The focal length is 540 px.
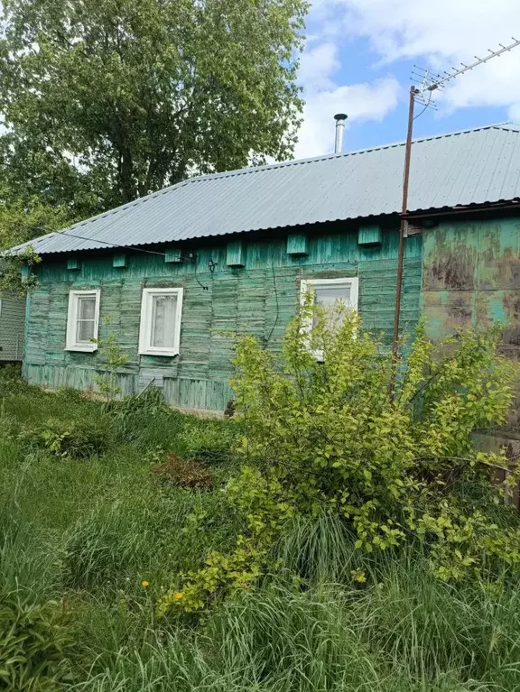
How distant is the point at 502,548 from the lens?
125 inches

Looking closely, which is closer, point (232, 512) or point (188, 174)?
point (232, 512)

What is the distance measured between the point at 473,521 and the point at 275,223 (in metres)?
6.09

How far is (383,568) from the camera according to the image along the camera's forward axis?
3287 mm

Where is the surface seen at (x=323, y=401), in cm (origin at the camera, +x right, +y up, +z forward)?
(41, -36, 343)

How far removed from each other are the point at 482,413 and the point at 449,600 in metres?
1.35

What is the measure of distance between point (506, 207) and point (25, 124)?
18.4m

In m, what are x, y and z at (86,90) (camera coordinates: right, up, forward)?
(-5.84, 8.58, 17.98)

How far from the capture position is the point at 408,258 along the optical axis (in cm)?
734

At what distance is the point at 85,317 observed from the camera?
11.3 meters

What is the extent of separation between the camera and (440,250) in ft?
19.3

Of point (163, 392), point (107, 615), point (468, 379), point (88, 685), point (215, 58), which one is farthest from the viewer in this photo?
point (215, 58)

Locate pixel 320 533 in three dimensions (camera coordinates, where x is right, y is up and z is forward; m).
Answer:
(0.37, -1.16, 3.32)

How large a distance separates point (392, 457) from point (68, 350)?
9.37m

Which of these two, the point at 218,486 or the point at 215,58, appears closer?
the point at 218,486

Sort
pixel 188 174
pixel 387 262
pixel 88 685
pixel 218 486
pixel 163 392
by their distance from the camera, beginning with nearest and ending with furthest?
pixel 88 685
pixel 218 486
pixel 387 262
pixel 163 392
pixel 188 174

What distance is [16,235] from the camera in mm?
8703

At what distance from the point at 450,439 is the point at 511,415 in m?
2.13

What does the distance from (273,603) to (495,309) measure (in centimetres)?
394

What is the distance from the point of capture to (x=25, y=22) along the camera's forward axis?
19281 mm

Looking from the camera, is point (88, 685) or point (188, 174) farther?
point (188, 174)

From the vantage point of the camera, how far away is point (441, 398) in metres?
4.29

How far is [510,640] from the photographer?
2.58 m
